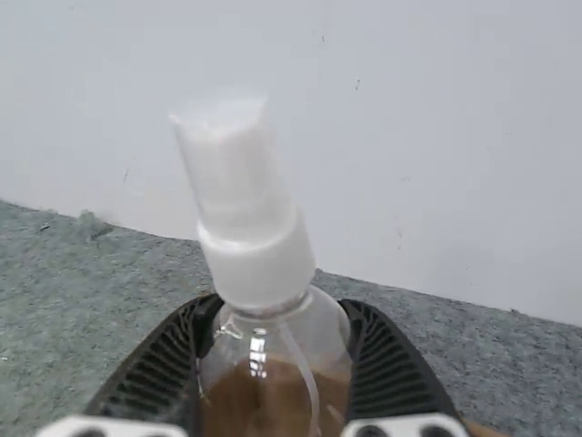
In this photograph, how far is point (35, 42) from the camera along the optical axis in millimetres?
335

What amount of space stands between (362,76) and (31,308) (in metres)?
0.26

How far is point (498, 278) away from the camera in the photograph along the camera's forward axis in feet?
0.82

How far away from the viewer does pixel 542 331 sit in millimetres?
238

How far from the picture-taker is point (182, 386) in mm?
88

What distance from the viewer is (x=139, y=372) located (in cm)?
8.7

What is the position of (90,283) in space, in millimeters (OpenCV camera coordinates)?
(-150, 46, 296)

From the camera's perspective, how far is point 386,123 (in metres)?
0.24

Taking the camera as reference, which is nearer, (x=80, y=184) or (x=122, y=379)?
(x=122, y=379)

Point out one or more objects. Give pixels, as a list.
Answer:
- bottle (273,363)

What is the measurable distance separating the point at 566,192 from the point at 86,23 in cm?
34.0

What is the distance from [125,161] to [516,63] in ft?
0.95

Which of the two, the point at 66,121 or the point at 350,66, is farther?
the point at 66,121

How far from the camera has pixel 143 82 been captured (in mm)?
307

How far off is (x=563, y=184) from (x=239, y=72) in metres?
0.20

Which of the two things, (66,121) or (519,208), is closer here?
(519,208)

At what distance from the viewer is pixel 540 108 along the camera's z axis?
20.9cm

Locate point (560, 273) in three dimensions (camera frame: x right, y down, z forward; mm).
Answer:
(149, 31, 235)
